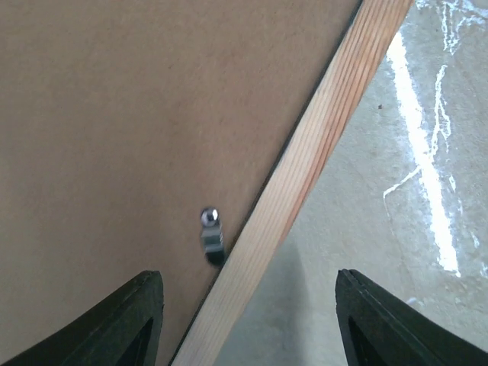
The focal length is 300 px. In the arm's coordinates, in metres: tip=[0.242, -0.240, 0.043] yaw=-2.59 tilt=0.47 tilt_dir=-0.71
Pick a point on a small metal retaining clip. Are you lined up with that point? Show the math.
Small metal retaining clip: at (211, 237)
Spot straight below the gripper: (258, 266)
Gap right in the picture ≈ -0.020 m
Gap up in the picture ≈ 0.011 m
Picture right, in the arm's axes = (cos(yaw), sin(yaw)) = (cos(-2.59), sin(-2.59)) = (-0.852, -0.524)
Picture up, in the arm's axes = (-sin(yaw), cos(yaw)) = (0.524, -0.852)
Move = gap right × picture right + gap up × picture up = -0.020 × (-0.852, -0.524) + 0.011 × (0.524, -0.852) = (0.023, 0.001) m
Target = tip + move = (0.242, -0.240) + (0.023, 0.001) = (0.265, -0.239) m
Distance to move = √(0.023² + 0.001²) = 0.023 m
Lined up (within 0.02 m)? 0.023 ≥ 0.02, so no
